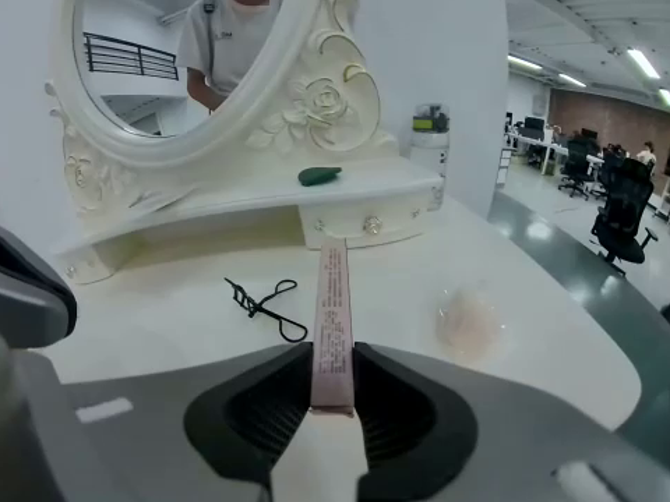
What is the distance between the camera and the nearby eyelash curler at pixel (264, 300), in mm? No need to be exact. Return JSON.
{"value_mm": 213}
What's the length of the vector from the pink box at pixel (332, 294) to the nearby eyelash curler at pixel (264, 300), in mm? No need to be exact. Return JSON.
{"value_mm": 117}
Determine whether the pink box at pixel (332, 294) is wider than 43mm. Return JSON.
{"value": false}
How far away from the viewer does the pink box at pixel (332, 294) sit, in mm? No need to be exact. Return JSON.
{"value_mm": 128}
